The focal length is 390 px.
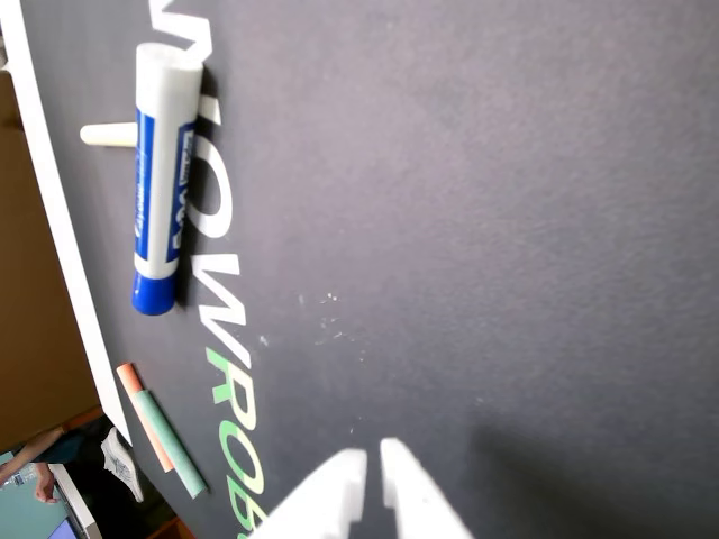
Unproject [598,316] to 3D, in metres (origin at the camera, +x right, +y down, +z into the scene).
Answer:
(0.043, 0.007, 0.071)

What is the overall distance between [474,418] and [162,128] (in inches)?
5.00

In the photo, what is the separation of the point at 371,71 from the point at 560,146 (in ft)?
0.14

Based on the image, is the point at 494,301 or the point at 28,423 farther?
the point at 28,423

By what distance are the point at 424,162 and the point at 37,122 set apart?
31.9cm

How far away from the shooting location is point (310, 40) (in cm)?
9.6

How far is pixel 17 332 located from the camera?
1.353ft

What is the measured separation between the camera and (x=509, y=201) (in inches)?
2.96

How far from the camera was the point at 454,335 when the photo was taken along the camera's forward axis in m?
0.09

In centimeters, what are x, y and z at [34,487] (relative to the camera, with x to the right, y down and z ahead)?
(-137.2, 90.6, 161.9)

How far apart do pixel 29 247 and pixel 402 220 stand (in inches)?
18.58

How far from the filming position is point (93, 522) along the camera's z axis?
1.31 meters

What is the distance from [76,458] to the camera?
1561 mm

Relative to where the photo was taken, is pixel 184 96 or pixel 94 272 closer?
pixel 184 96

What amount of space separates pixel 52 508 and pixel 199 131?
2.28 metres

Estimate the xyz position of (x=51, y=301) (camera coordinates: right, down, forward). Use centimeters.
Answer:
(-33.9, 2.9, 43.1)

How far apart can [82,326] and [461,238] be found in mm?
393

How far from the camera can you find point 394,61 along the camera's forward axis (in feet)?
0.27

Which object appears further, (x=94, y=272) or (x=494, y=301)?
(x=94, y=272)

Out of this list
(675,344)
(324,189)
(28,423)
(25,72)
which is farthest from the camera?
(28,423)

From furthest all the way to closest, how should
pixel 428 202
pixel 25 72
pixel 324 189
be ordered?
pixel 25 72
pixel 324 189
pixel 428 202

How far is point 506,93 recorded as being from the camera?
0.07m

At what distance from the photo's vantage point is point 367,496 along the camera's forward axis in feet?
0.44
